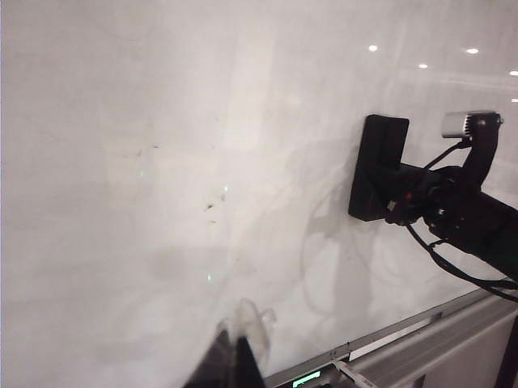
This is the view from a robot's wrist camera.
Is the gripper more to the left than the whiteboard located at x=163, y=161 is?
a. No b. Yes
a

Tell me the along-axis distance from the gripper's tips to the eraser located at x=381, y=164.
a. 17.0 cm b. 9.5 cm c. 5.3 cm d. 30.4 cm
d

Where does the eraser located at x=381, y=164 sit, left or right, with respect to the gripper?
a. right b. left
a

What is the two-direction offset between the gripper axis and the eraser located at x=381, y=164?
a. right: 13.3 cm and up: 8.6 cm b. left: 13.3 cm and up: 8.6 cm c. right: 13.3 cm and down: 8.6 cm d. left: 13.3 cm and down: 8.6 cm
c

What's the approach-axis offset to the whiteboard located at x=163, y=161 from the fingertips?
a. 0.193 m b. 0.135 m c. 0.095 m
a

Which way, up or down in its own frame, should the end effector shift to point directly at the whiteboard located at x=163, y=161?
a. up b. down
b

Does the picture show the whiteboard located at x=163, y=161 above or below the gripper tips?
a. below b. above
b

